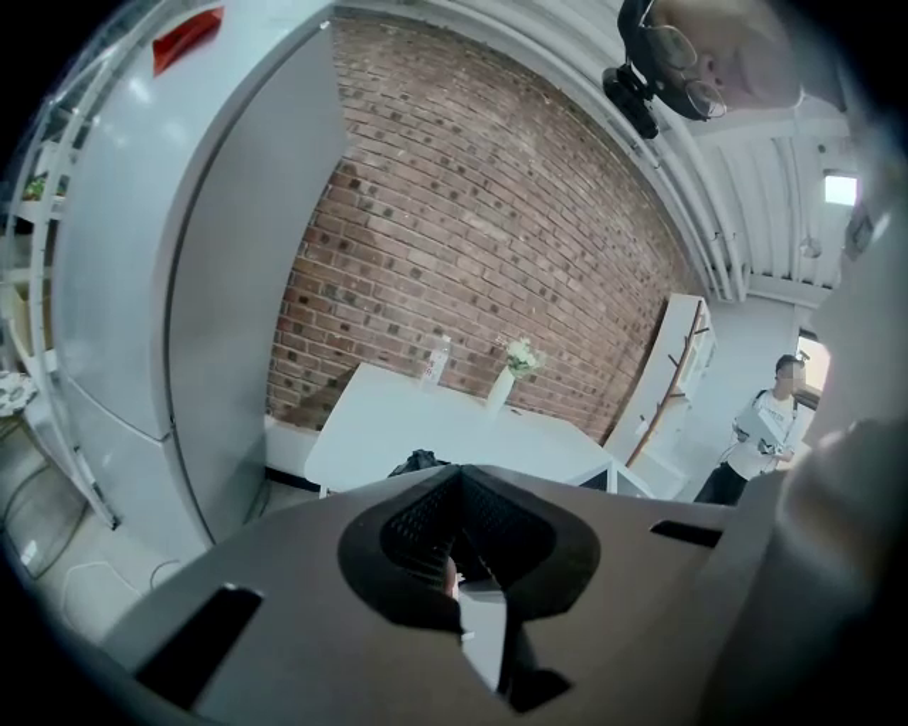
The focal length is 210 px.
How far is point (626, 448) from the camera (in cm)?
126.9
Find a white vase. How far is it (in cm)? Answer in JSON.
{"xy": [502, 386], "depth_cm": 84.4}
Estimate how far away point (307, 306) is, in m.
0.684
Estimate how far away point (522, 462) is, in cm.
58.3
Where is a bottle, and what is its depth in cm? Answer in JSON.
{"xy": [440, 356], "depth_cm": 76.0}
